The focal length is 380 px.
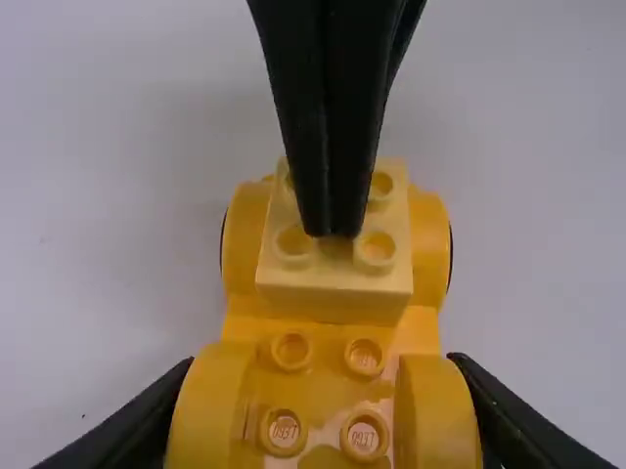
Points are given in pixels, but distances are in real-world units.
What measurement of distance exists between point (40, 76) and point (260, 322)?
0.18m

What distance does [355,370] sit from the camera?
0.08m

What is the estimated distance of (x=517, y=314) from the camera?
4.62 inches

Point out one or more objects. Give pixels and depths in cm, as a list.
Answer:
- pale yellow studded block (335, 295): 7.8 cm

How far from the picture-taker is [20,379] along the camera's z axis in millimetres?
103

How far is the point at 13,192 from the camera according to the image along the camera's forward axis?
0.14m

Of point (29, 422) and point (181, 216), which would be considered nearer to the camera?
point (29, 422)

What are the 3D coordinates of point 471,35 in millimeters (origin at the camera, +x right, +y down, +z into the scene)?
(83, -111, 208)

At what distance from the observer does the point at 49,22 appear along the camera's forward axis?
205 mm

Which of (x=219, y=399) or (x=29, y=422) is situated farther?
(x=29, y=422)

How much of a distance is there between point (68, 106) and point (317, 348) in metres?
0.16

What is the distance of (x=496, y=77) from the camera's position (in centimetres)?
18.7

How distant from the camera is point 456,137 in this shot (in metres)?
0.16

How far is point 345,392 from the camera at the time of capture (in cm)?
7.9

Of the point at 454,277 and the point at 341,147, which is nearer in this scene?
the point at 341,147

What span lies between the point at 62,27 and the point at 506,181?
23.6 cm

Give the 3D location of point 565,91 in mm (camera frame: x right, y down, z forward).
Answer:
(118, -71, 182)

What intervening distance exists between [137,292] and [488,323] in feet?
0.36
